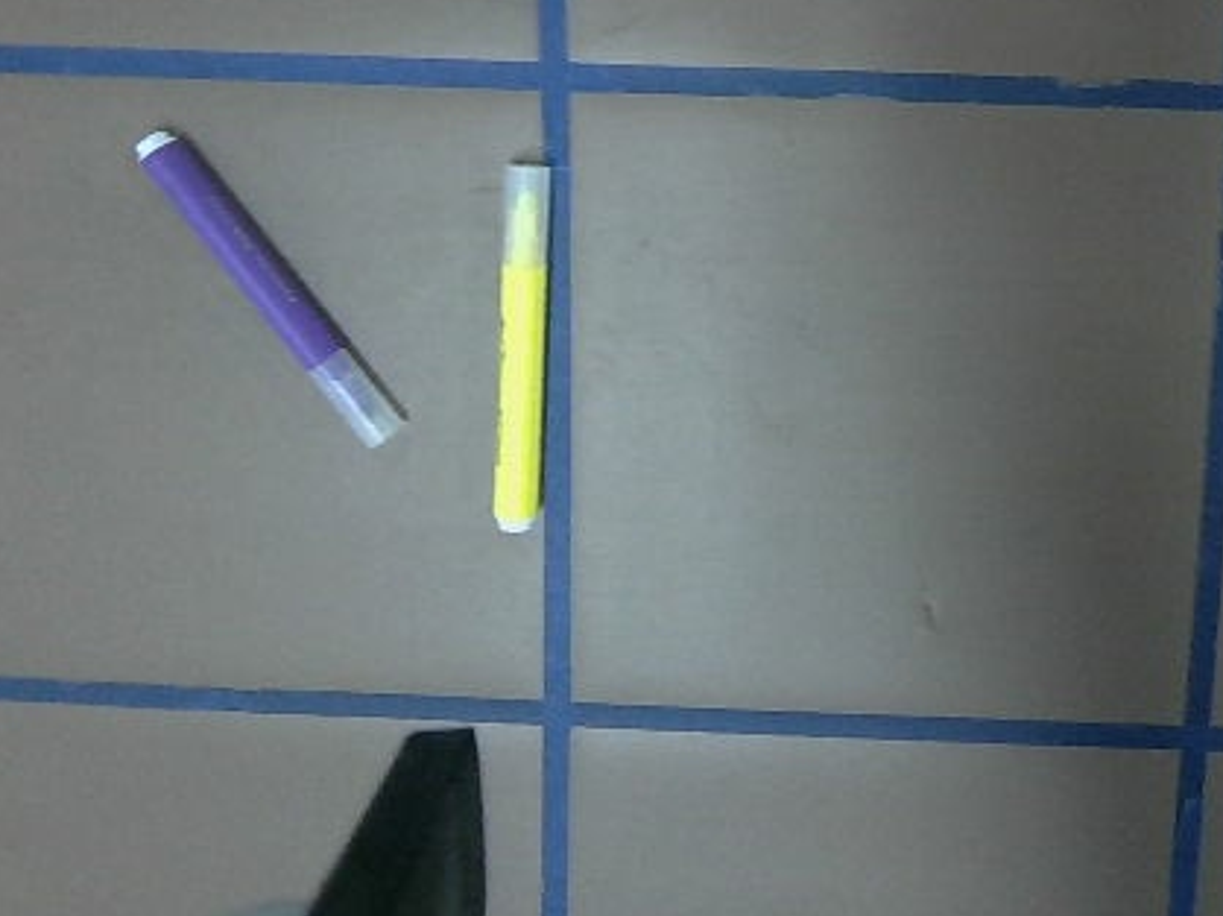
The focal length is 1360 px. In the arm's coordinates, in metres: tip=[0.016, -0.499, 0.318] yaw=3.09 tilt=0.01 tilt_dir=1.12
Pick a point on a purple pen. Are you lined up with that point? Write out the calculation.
Purple pen: pixel (171, 159)
Where the gripper would land: (825, 314)
Offset right in the picture ≈ -0.226 m
Offset up in the picture ≈ 0.059 m
Picture right, in the arm's axes = (cos(yaw), sin(yaw)) = (cos(3.09), sin(3.09)) = (-0.999, 0.052)
Picture up, in the arm's axes = (-sin(yaw), cos(yaw)) = (-0.052, -0.999)
Move = offset right × picture right + offset up × picture up = -0.226 × (-0.999, 0.052) + 0.059 × (-0.052, -0.999) = (0.223, -0.071) m
Target = tip + move = (0.016, -0.499) + (0.223, -0.071) = (0.239, -0.570) m
Length of the move = √(0.223² + (-0.071)²) = 0.234 m
Lined up (within 0.02 m)? 0.234 ≥ 0.02, so no
